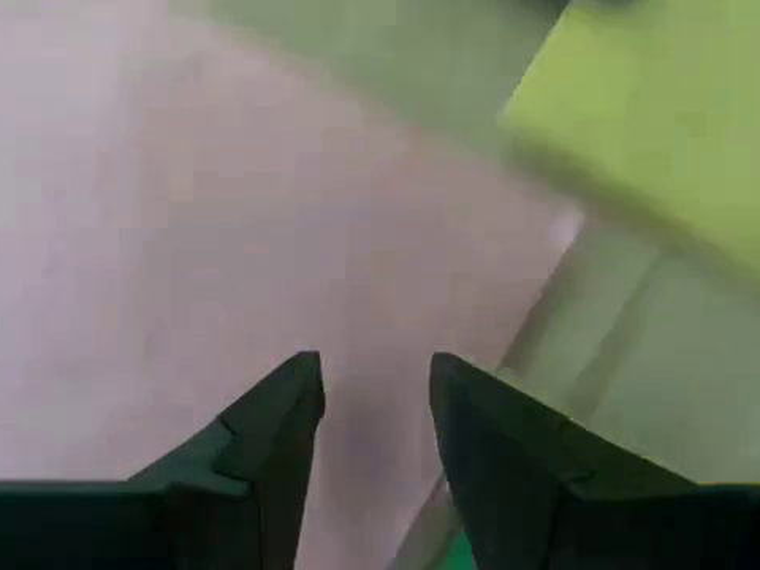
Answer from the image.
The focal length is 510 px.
From where this photo was taken, how far away is the yellow sheet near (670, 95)? Reply in plain English.
The camera is separated from the yellow sheet by 12.2 cm.
Is the yellow sheet within 4 cm of the gripper's line of approach? (yes/no)
No
